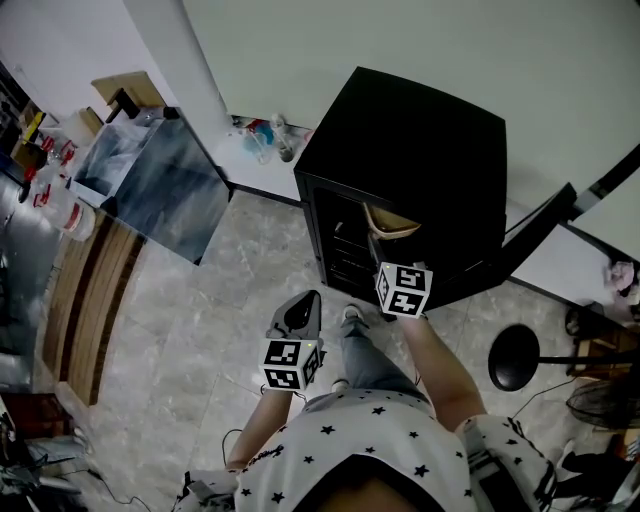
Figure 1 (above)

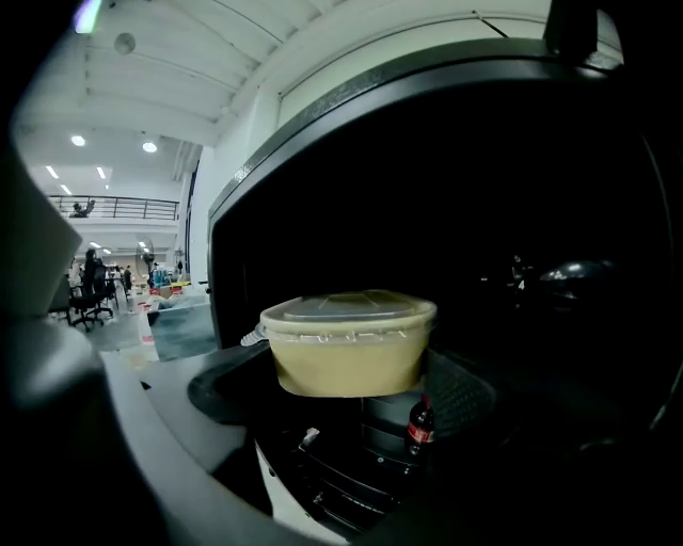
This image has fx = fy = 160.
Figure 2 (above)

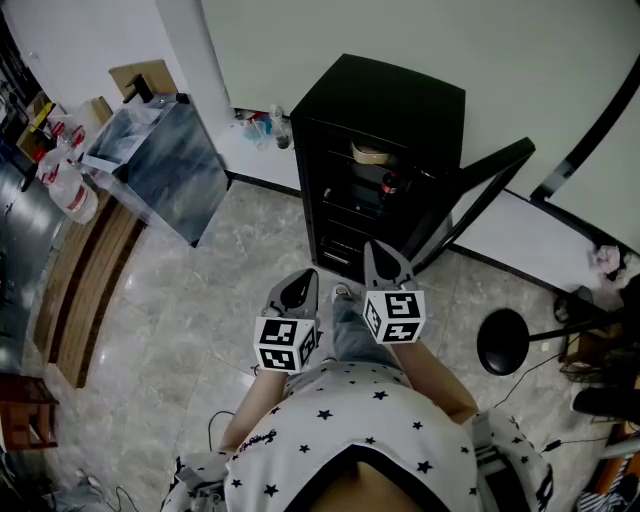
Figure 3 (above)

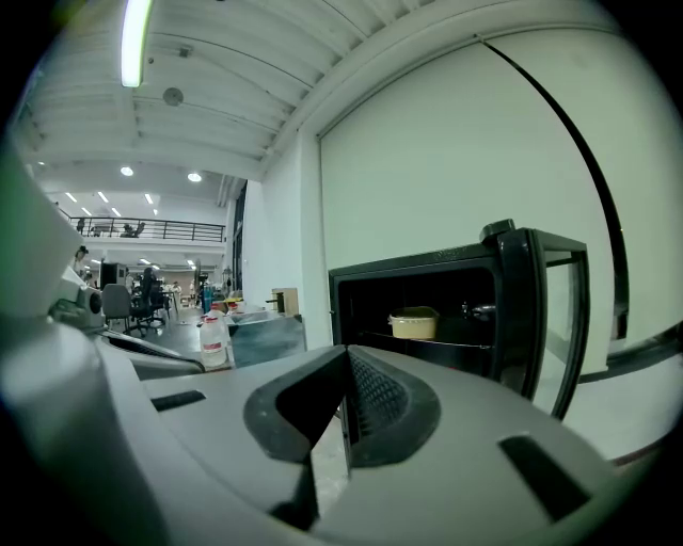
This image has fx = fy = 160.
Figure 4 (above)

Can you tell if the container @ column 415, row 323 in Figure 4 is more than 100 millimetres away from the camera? Yes
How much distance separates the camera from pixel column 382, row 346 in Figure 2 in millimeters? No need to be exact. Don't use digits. Seventy-one millimetres
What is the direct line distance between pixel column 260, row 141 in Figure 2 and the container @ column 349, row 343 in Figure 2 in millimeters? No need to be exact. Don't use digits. One thousand four hundred nineteen millimetres
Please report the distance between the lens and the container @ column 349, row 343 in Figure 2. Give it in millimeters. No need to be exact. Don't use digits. Seventy-two millimetres
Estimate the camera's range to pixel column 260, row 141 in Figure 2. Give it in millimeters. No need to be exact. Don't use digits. Nine hundred nineteen millimetres
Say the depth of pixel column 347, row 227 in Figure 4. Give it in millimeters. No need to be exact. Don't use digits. One thousand one hundred thirty millimetres
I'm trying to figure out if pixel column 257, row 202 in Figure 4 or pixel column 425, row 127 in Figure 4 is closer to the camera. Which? Pixel column 425, row 127 in Figure 4
